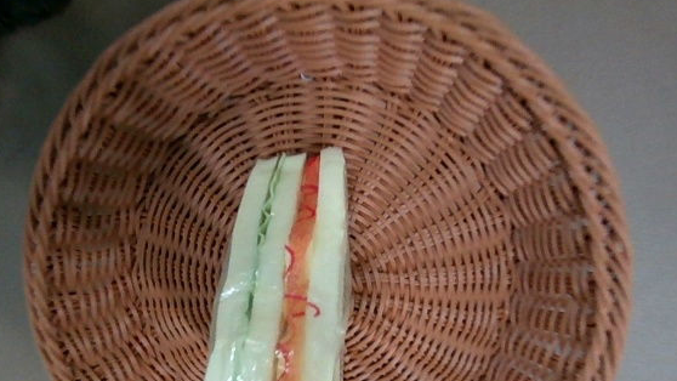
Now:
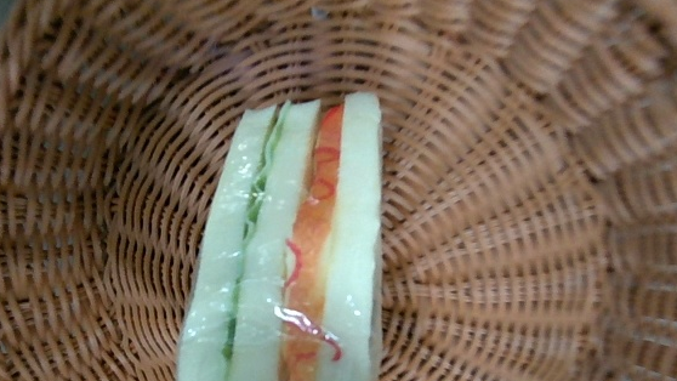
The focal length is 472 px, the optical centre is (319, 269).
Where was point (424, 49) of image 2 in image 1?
[381, 104]
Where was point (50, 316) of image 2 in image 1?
[92, 305]
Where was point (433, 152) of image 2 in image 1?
[389, 177]
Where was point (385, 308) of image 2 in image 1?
[356, 292]
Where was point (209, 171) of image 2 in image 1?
[222, 191]
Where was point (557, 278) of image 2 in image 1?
[479, 267]
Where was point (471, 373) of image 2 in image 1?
[421, 339]
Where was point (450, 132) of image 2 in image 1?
[401, 163]
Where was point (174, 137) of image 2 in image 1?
[194, 165]
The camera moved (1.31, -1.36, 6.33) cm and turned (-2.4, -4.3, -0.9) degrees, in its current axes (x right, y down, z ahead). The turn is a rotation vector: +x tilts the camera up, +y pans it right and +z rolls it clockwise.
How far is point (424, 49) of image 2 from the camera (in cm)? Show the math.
In image 1: (381, 104)
Lens distortion: small
Corrected for the turn = (381, 104) rotated by (2.4, 4.3, 0.9) degrees = (422, 80)
Parallax in y = 80 - 49 = 31 px
Pixels from centre = 80 - 269 = -189 px
Depth = (focal length * move down - pixels from centre * move ahead) / parallax = (472 * (-1.36) - (-189) * 6.33) / 31 = (-641.92 - (-1196.37)) / 31 = 554.45 / 31 = 17.9 cm
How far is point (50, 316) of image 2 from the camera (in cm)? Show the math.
In image 1: (92, 305)
Lens distortion: small
Corrected for the turn = (92, 305) rotated by (2.4, 4.3, 0.9) degrees = (134, 281)
Parallax in x = 134 - 50 = 84 px
Pixels from centre = 134 - 319 = -185 px
Depth = (focal length * move right - pixels from centre * move ahead) / parallax = (472 * 1.31 - (-185) * 6.33) / 84 = (618.32 - (-1171.05)) / 84 = 1789.37 / 84 = 21.3 cm
